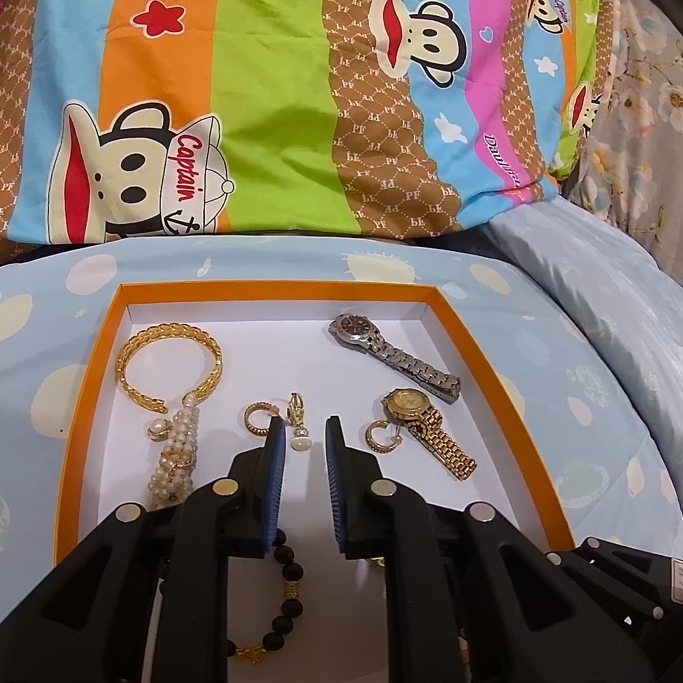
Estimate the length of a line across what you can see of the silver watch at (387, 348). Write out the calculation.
True span ≈ 8.9 cm
Edges: (334, 319), (460, 390)
Apparent span = √((460 - 334)² + (390 - 319)²) = 145 px
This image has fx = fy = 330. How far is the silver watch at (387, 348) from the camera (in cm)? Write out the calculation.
Depth = focal length · true span / apparent span = 330 · 8.9 / 145 = 20.3 cm
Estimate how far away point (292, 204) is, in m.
0.344
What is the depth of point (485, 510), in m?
0.064
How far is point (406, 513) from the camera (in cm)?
6.7
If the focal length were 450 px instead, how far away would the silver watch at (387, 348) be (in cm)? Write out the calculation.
Depth = focal length · true span / apparent span = 450 · 8.9 / 145 = 27.6 cm
